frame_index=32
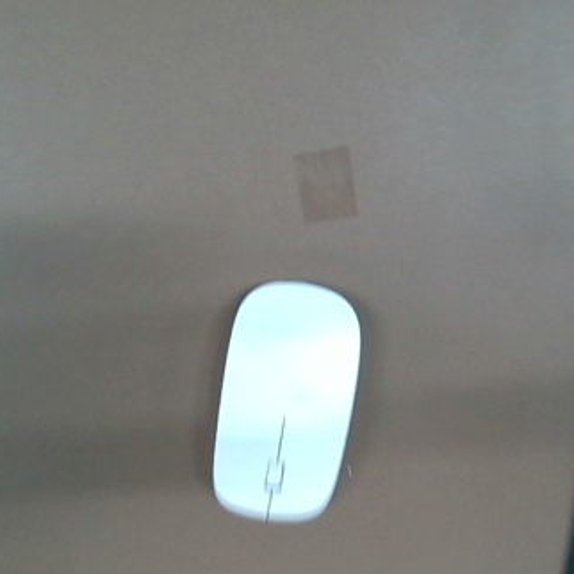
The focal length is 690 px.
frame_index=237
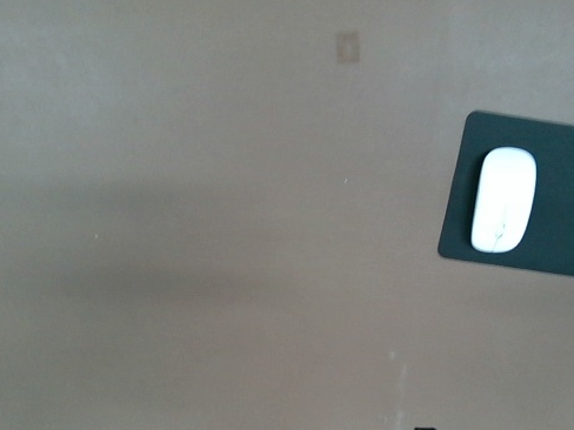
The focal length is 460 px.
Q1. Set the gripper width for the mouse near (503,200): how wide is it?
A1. Roughly 5.9 cm

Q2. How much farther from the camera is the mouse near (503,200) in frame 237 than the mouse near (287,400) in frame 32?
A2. 16.5 cm

